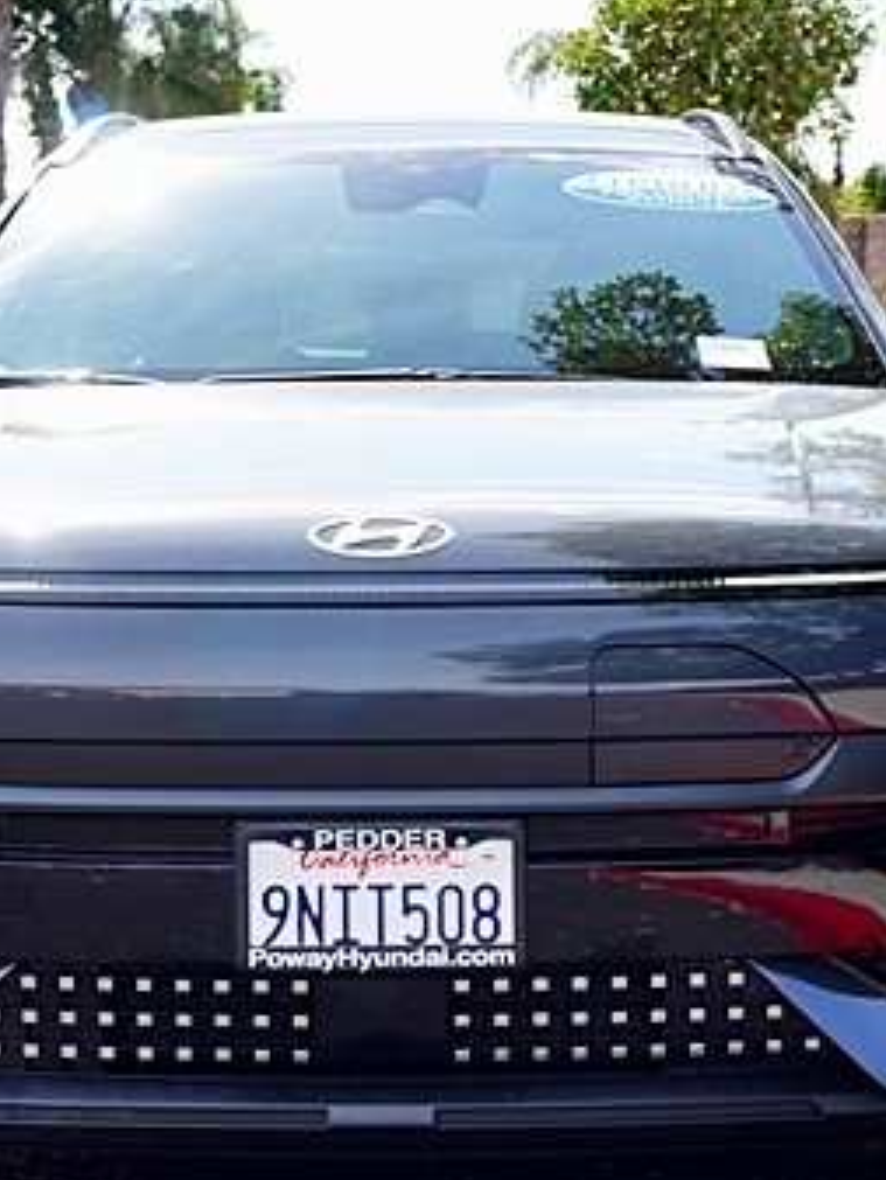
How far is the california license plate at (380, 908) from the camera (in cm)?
309.0
